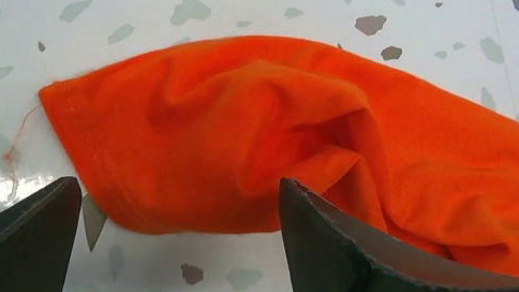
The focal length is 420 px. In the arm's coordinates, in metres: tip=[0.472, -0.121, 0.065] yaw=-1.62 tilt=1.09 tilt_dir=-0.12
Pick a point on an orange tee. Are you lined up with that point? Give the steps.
Orange tee: pixel (180, 136)
Where the gripper would land if it went straight down: (171, 192)
Gap right in the picture ≈ 0.004 m
Gap up in the picture ≈ 0.025 m
Picture right, in the arm's axes = (cos(yaw), sin(yaw)) = (cos(-1.62), sin(-1.62)) = (-0.049, -0.999)
Picture up, in the arm's axes = (-sin(yaw), cos(yaw)) = (0.999, -0.049)
Move = gap right × picture right + gap up × picture up = 0.004 × (-0.049, -0.999) + 0.025 × (0.999, -0.049) = (0.025, -0.005) m
Goal = tip + move = (0.472, -0.121) + (0.025, -0.005) = (0.497, -0.126) m
Distance to move = √(0.025² + (-0.005)²) = 0.025 m
Lined up (within 0.02 m)? 0.025 ≥ 0.02, so no
